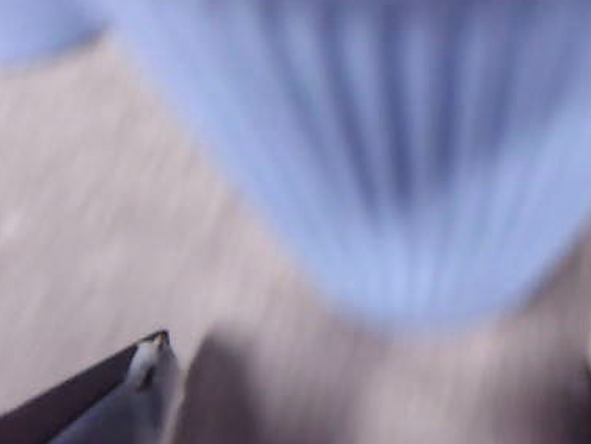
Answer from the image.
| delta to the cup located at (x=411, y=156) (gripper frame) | 0.002 metres right; 0.053 metres up; 0.048 metres back |
